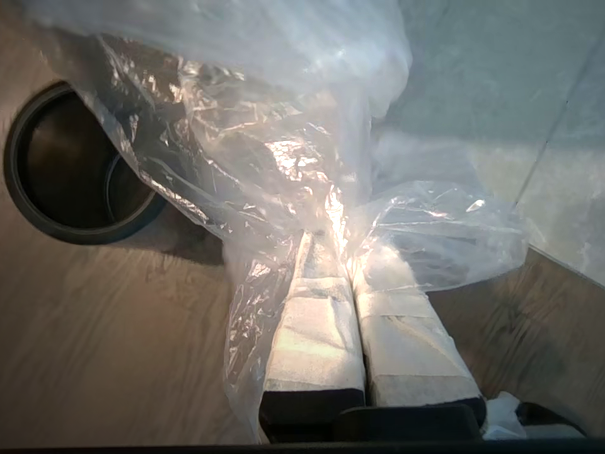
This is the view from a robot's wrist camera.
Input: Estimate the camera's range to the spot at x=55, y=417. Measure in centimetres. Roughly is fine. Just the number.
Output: 77
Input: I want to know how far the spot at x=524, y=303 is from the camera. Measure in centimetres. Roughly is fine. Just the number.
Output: 81
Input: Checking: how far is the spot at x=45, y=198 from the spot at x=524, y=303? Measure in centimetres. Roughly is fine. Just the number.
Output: 84
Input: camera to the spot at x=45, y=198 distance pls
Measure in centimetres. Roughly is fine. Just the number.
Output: 51
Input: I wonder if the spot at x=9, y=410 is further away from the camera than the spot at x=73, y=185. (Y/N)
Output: Y.
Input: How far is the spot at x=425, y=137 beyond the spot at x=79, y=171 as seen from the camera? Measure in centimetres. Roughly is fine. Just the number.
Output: 26
